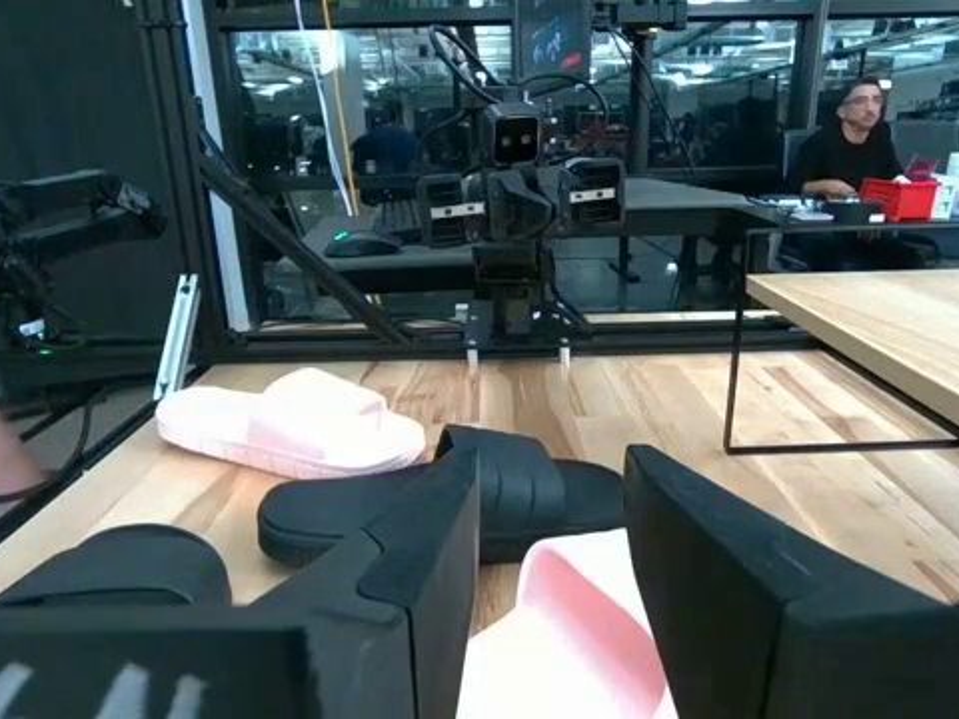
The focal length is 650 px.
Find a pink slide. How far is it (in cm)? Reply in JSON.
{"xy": [312, 430], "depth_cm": 48.6}
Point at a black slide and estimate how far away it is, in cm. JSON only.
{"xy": [552, 498], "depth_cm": 39.2}
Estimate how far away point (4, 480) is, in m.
0.500
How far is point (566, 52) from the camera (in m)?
1.177
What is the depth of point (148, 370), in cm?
75.0
